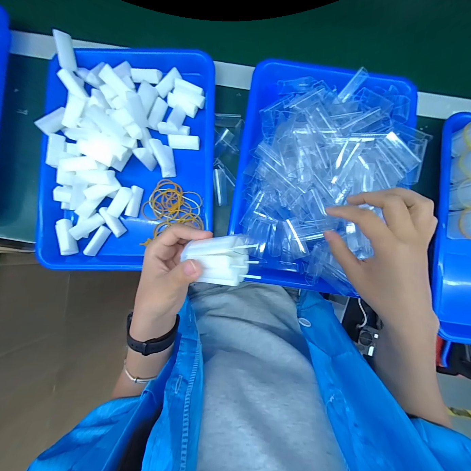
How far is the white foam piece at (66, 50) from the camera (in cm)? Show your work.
Edge pixels: (61, 31), (69, 71)
True span: about 6.1 cm
Span in pixels = sqrt((69 - 61)^2 + (71 - 31)^2) = 41 px
Focal length: about 210 px
Distance from the camera = focal length * true span / span in pixels = 210 * 6.1 / 41 = 31.2 cm
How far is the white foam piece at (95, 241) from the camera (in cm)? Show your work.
Edge pixels: (106, 227), (87, 256)
True span: about 5.1 cm
Span in pixels = sqrt((106 - 87)^2 + (256 - 227)^2) = 35 px
Distance from the camera = focal length * true span / span in pixels = 210 * 5.1 / 35 = 30.6 cm
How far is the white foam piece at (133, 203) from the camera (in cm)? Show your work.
Edge pixels: (138, 186), (130, 217)
True span: about 4.7 cm
Span in pixels = sqrt((138 - 130)^2 + (217 - 186)^2) = 32 px
Distance from the camera = focal length * true span / span in pixels = 210 * 4.7 / 32 = 30.8 cm
